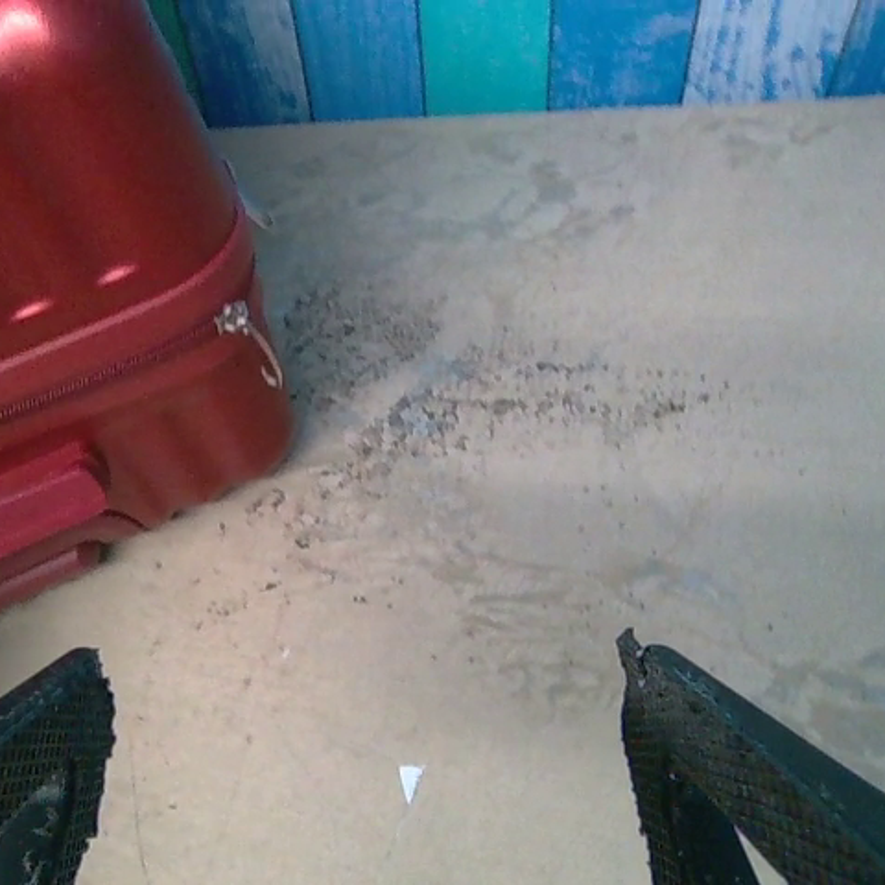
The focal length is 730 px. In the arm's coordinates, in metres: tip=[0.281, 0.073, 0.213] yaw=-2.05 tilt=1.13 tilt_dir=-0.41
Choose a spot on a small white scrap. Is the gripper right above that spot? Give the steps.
Small white scrap: at (408, 782)
Spot straight below the gripper: (459, 870)
Gap right in the image ≈ -0.017 m
Gap up in the image ≈ 0.031 m
Image right, in the arm's axes = (cos(yaw), sin(yaw)) = (cos(-2.05), sin(-2.05)) = (-0.461, -0.887)
Image up, in the arm's axes = (-sin(yaw), cos(yaw)) = (0.887, -0.461)
Move = gap right * image right + gap up * image up = -0.017 * (-0.461, -0.887) + 0.031 * (0.887, -0.461) = (0.035, 0.001) m
Target = tip + move = (0.281, 0.073) + (0.035, 0.001) = (0.316, 0.074) m
Distance to move = sqrt(0.035^2 + 0.001^2) = 0.035 m
Lined up (within 0.02 m)? 0.035 >= 0.02, so no
